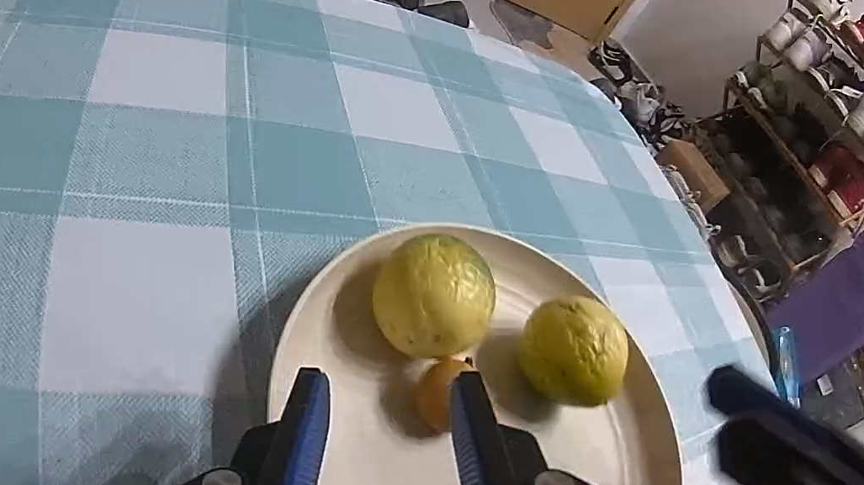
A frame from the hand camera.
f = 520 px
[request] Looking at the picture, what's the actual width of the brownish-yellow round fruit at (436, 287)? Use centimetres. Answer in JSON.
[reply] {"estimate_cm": 4.7}
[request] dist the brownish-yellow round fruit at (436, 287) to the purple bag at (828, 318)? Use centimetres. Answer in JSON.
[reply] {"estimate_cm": 157.9}
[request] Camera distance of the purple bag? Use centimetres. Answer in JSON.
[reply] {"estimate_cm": 111.0}
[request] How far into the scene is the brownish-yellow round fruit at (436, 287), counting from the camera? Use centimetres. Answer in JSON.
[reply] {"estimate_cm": 18.7}
